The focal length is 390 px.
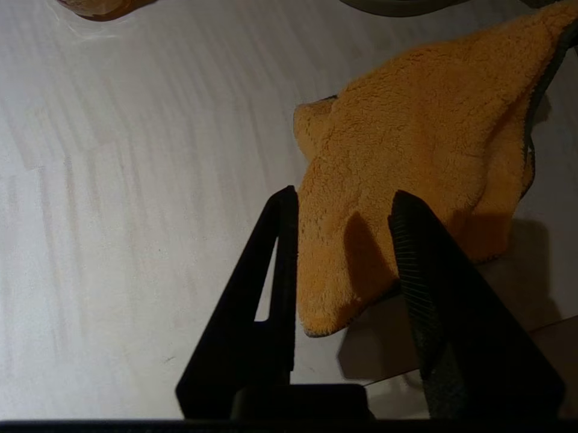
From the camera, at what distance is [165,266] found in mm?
260

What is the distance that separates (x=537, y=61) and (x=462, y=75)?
33 millimetres

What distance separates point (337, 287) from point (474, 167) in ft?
0.298

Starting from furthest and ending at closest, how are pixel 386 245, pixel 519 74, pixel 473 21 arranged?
pixel 473 21, pixel 386 245, pixel 519 74

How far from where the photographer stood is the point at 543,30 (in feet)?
0.471

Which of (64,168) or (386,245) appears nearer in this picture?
(386,245)

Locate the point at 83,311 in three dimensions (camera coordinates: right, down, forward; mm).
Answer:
(-134, 62, 263)

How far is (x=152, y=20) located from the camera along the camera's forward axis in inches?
10.97

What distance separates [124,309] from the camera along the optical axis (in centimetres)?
26.0

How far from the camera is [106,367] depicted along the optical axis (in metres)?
0.257

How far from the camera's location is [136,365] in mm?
255

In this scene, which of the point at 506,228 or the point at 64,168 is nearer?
the point at 506,228

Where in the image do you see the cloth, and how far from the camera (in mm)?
[415,156], 195 mm

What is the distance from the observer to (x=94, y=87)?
278mm

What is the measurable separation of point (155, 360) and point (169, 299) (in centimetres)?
4.0

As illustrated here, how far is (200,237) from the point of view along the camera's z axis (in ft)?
0.850

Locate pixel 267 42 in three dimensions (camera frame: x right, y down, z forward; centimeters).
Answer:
(-1.4, -11.9, 26.7)

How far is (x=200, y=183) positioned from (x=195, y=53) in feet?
0.301
